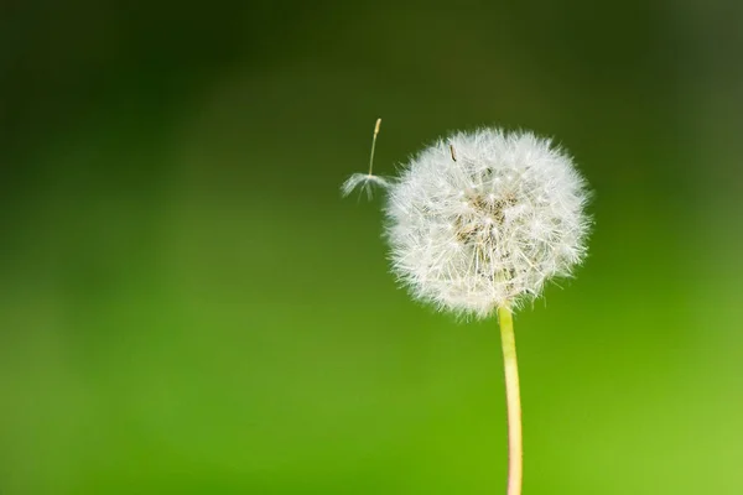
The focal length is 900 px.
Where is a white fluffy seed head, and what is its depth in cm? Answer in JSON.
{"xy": [486, 220], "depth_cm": 14.4}
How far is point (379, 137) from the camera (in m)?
0.201
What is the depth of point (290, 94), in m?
0.204
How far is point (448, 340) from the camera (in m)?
0.196
